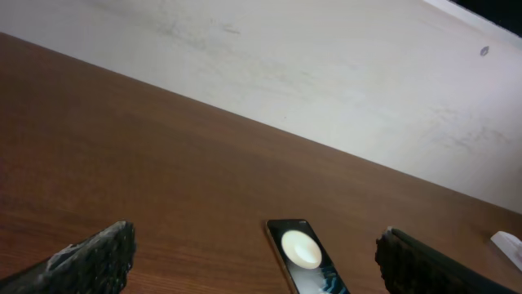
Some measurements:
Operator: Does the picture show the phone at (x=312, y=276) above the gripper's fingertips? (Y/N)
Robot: N.
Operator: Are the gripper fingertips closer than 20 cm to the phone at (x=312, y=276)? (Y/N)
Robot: N.
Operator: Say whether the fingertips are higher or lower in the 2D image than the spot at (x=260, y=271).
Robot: Higher.
